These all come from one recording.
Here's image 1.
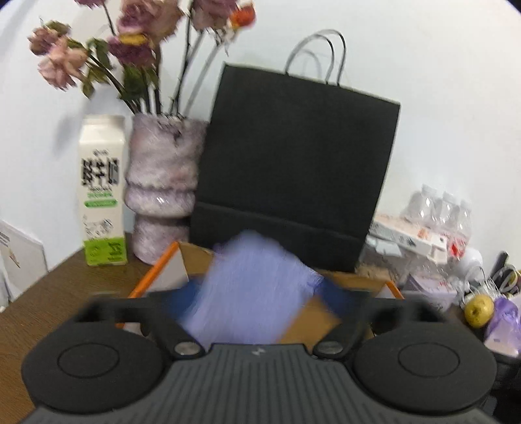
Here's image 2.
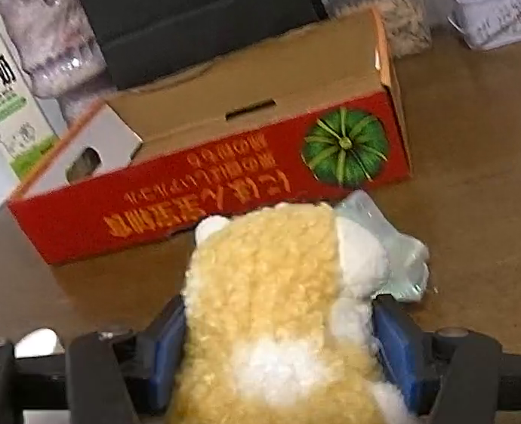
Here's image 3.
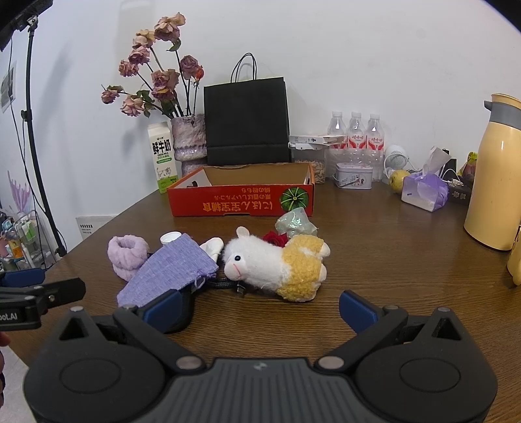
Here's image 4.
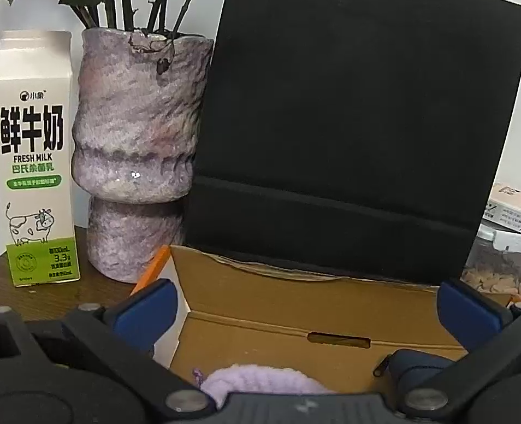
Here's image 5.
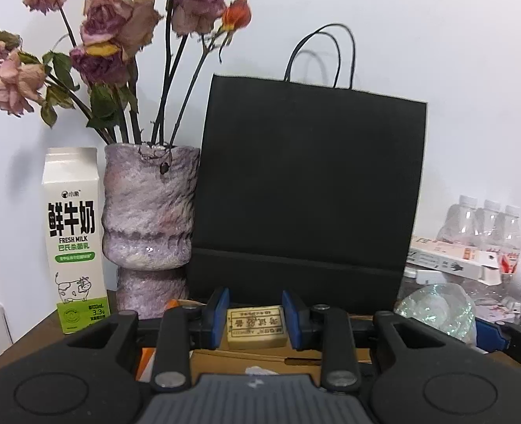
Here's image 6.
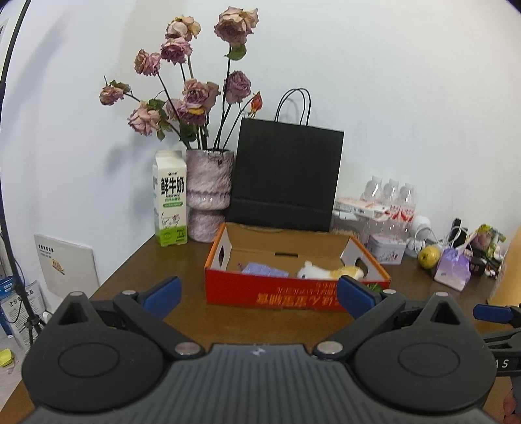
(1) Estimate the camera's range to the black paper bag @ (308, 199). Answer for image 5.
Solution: About 31.5 cm
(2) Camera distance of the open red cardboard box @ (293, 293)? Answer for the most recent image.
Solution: About 38.4 cm
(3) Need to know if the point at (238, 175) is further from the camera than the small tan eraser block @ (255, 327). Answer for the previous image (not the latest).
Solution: Yes
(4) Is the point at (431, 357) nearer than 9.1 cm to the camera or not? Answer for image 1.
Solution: Yes
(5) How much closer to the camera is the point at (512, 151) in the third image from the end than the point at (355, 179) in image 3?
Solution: 24.0 cm
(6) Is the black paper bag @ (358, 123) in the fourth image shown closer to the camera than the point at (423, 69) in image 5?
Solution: Yes
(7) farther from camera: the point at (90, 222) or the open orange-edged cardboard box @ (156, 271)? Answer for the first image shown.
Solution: The point at (90, 222)
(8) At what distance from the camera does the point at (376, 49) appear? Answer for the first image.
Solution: About 33.7 cm
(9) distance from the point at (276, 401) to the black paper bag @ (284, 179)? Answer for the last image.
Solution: About 55.9 cm
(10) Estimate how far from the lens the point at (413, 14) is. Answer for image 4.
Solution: About 27.3 cm
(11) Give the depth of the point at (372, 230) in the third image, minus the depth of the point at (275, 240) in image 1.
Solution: 9.0 cm
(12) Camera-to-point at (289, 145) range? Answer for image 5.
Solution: About 30.8 cm
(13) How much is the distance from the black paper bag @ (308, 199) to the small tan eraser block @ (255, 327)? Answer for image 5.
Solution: About 20.4 cm
